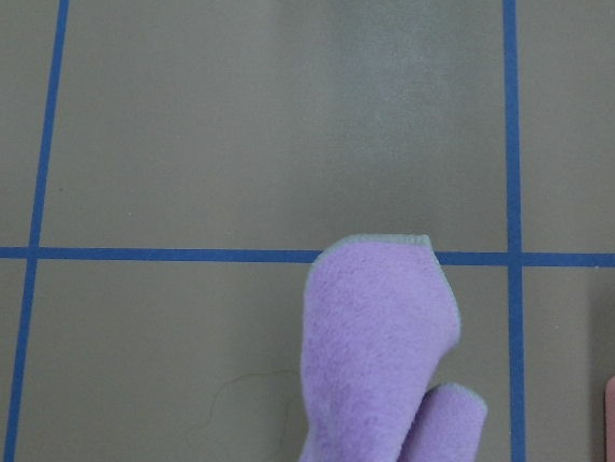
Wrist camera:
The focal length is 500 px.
From the lens, the point at (384, 72) is about 39.7 centimeters away.
Relative to the camera, the point at (260, 302) sits at a depth of 38.5 centimeters.
Going straight from the point at (194, 420) to the point at (292, 165) covers 21.2 centimeters.
In this image, the depth of the point at (292, 165) is roughly 39.8 centimeters.
